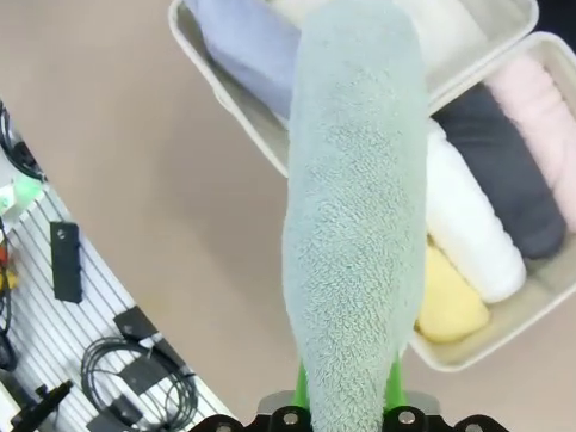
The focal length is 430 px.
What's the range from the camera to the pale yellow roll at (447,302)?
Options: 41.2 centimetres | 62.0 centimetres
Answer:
41.2 centimetres
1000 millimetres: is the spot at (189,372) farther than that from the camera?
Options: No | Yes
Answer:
No
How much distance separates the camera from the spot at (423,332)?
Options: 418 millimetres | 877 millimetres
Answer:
418 millimetres
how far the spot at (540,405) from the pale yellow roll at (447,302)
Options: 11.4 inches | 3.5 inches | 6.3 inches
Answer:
11.4 inches
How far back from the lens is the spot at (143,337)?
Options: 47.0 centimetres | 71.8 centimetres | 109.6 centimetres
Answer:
71.8 centimetres
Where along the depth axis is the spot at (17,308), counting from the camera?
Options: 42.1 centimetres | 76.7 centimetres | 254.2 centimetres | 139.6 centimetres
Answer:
76.7 centimetres
